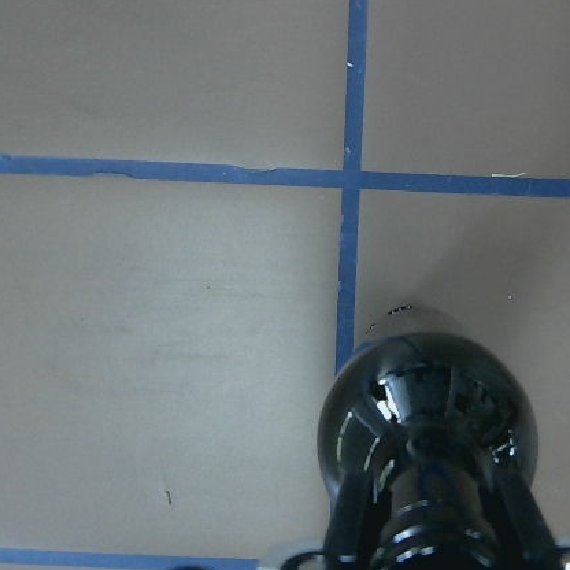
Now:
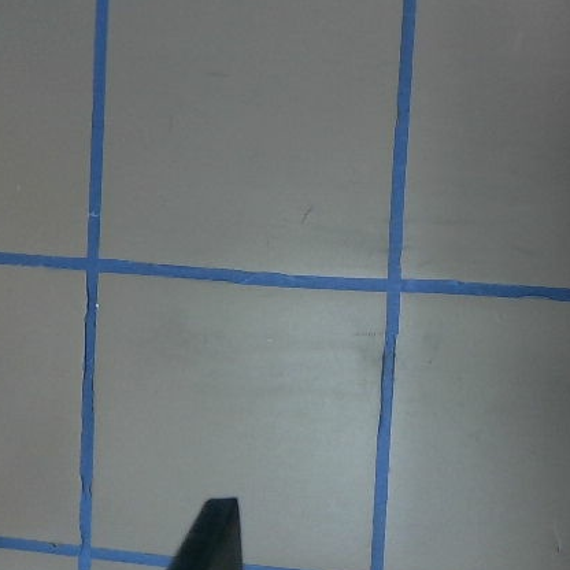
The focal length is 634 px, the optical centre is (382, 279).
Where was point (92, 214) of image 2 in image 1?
out of view
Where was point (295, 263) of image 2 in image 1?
out of view
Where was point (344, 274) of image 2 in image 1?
out of view
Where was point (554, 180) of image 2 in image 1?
[119, 8]
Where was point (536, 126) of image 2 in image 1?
out of view
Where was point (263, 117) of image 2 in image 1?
out of view
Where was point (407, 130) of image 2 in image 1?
out of view
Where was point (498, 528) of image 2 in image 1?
[92, 477]
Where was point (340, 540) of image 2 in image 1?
out of view
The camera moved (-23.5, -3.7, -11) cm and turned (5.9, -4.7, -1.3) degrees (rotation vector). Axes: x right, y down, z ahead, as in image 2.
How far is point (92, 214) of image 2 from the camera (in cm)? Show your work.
Match in image 1: out of view, so can't triangulate
Depth by eye ≈ 50.0 cm
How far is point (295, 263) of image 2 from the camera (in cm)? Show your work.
Match in image 1: out of view, so can't triangulate
Depth by eye ≈ 48.9 cm
